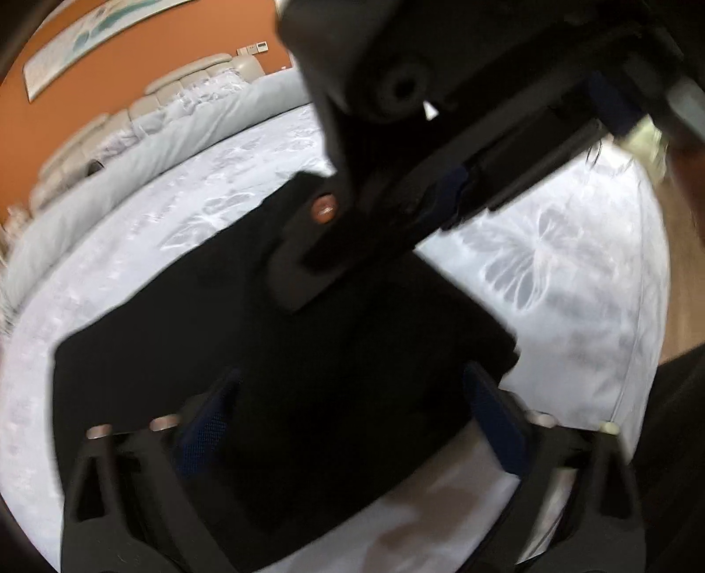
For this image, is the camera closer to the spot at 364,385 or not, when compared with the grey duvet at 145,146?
Yes.
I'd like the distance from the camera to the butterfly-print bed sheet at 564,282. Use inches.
6.0in.
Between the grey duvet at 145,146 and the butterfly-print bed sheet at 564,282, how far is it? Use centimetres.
104.8cm.
